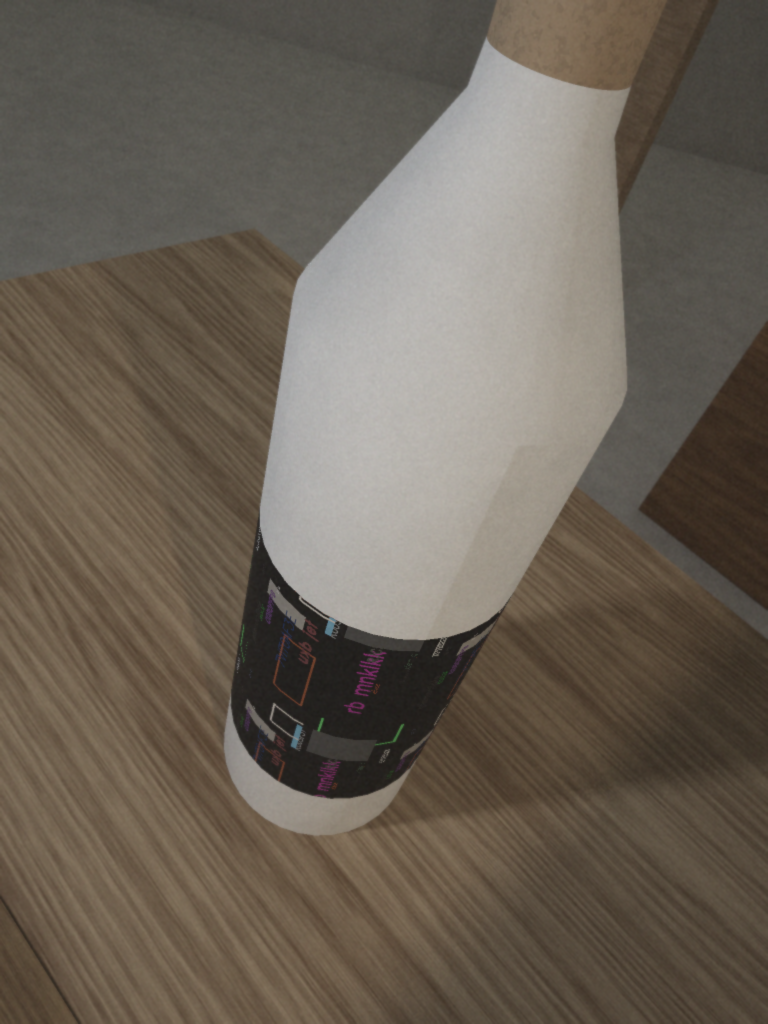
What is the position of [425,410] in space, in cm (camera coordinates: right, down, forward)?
(0.9, -2.2, 16.1)

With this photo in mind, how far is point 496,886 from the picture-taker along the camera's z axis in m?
0.330

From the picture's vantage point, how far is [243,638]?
0.275 meters

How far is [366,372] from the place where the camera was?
0.534 feet

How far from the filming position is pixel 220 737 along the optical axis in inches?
13.67

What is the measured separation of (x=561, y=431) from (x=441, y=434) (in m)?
0.028

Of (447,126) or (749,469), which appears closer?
(447,126)

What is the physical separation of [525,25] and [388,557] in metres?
0.117

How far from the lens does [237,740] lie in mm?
311

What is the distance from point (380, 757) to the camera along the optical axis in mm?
277

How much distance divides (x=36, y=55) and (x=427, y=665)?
9.050 ft

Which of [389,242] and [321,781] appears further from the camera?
[321,781]

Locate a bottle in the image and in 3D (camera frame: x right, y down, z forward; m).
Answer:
[434,414], at (0.011, -0.021, 0.161)

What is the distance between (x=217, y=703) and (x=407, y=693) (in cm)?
14.8

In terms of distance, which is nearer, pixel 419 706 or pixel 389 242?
pixel 389 242

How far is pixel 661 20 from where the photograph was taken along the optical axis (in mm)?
1364

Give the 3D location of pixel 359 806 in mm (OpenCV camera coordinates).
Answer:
(-10, 122, 311)

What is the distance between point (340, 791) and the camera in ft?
0.965
